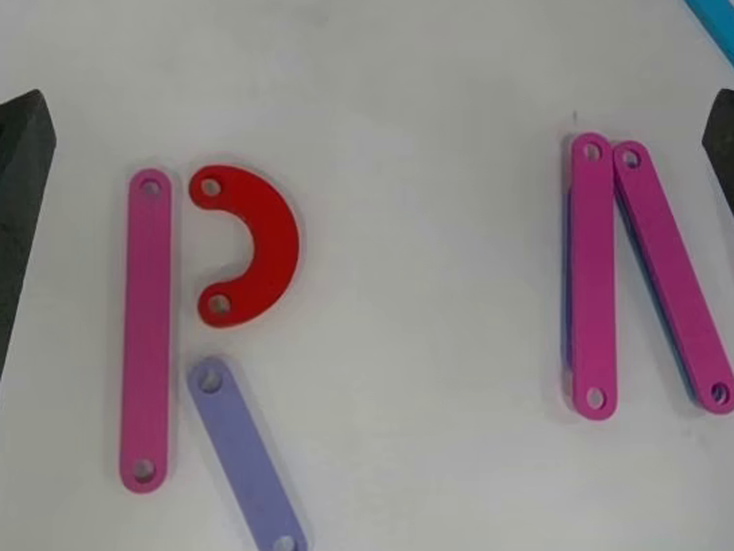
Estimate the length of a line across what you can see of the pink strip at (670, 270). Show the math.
Actual span: about 13.0 cm
Endpoints: (623, 143), (723, 412)
Apparent span = sqrt((723 - 623)^2 + (412 - 143)^2) = 287 px
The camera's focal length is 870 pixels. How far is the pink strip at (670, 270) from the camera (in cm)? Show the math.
Distance = focal length * actual span / apparent span = 870 * 13.0 / 287 = 39.4 cm
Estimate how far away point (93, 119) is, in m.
0.38
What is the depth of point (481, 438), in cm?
36.9
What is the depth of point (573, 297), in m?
0.39
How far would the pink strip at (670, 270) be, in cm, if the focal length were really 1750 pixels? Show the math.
Distance = focal length * actual span / apparent span = 1750 * 13.0 / 287 = 79.3 cm
